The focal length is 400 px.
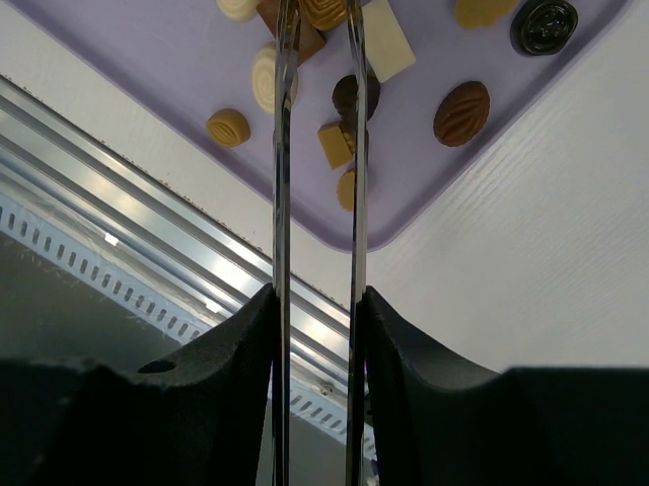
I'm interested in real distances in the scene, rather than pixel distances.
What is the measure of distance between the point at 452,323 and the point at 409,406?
0.25 metres

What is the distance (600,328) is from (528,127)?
0.511 feet

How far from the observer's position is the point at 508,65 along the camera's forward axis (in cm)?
20.6

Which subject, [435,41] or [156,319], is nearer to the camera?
[435,41]

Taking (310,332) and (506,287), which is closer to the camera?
(506,287)

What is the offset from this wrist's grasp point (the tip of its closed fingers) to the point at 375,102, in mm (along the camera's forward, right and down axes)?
(75, 31, -97)

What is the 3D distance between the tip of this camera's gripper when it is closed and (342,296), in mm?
154

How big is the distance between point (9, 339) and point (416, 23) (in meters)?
0.47

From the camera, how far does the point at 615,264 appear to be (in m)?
0.25

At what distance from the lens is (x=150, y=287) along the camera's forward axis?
0.33 m

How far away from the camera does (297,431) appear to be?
0.39 meters

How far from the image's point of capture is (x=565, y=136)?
0.719 feet

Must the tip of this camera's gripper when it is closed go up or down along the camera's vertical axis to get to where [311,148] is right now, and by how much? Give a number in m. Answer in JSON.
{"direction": "up", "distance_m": 0.077}

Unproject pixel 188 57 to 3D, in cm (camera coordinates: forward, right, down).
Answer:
(23.5, -8.2, -11.0)

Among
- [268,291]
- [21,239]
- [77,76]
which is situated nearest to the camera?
[268,291]

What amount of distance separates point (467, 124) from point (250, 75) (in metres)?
0.13

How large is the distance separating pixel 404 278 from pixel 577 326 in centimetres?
12.5

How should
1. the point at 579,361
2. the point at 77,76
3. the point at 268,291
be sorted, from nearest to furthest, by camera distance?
the point at 268,291 → the point at 77,76 → the point at 579,361

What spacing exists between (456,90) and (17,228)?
0.35 meters

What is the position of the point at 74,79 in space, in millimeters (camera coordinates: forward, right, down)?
(257, -165, -107)

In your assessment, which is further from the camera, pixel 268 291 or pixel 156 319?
pixel 156 319

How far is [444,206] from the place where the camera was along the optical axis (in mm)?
251

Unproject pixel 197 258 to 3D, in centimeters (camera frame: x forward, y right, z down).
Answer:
(30.9, -10.0, 1.3)

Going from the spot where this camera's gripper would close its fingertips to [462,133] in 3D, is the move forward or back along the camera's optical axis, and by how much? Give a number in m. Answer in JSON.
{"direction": "forward", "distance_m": 0.062}

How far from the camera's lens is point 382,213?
0.26 m

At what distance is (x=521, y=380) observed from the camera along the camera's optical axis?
0.110ft

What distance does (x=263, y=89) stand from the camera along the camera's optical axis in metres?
0.22
